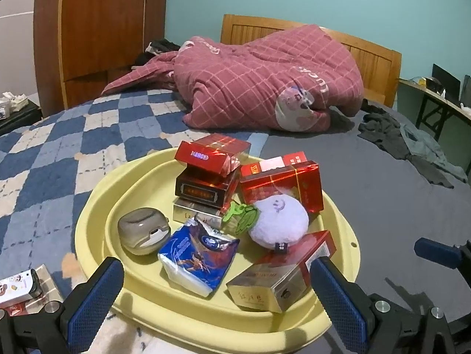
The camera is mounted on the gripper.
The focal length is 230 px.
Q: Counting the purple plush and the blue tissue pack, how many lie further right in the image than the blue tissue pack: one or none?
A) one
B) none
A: A)
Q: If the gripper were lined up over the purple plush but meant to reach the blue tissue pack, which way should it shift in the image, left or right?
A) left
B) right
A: A)
